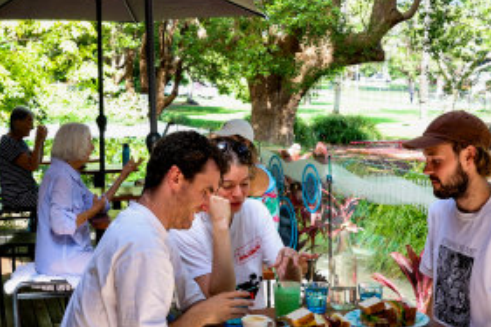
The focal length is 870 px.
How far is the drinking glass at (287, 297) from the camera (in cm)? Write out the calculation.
Opposite edges: (279, 281), (279, 318)
True span: about 11.9 cm
Span in the image = 318 - 281 = 37 px
Distance from the camera = focal length * true span / span in the image = 870 * 11.9 / 37 = 279.8 cm
